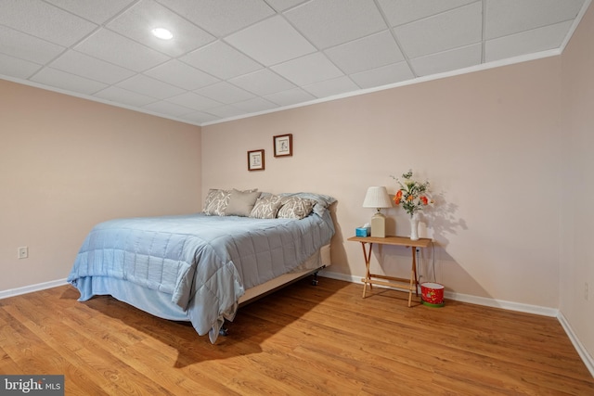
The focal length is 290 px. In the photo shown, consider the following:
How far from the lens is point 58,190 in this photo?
130 inches

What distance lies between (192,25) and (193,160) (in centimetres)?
303

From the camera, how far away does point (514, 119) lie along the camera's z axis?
2.59 m

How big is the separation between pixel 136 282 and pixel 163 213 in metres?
2.23

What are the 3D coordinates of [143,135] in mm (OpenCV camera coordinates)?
(-2206, -893, 4113)

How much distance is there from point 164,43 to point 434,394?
2997 millimetres

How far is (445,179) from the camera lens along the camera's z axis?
290 centimetres

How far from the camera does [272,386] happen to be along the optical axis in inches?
62.7

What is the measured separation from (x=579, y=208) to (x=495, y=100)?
119 cm

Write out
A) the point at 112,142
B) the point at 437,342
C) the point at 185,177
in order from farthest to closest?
the point at 185,177 → the point at 112,142 → the point at 437,342

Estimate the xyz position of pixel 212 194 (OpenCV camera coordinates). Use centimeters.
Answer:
(-122, -5, 412)

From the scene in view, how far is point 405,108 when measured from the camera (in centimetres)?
311

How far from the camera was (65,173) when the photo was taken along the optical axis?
11.0 ft

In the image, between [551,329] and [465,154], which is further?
[465,154]

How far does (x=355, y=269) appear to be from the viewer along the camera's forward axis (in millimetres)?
3480

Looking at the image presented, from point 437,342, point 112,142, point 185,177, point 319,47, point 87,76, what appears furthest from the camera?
point 185,177

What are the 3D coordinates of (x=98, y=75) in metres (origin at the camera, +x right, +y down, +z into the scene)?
(-2.01, -1.24, 2.90)

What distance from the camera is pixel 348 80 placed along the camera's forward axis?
3.09 m

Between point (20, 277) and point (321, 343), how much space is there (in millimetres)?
3277

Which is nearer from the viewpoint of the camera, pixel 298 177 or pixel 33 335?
pixel 33 335

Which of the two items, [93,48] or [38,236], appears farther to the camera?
[38,236]

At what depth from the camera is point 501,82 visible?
2637 mm

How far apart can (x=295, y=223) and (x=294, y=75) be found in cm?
153
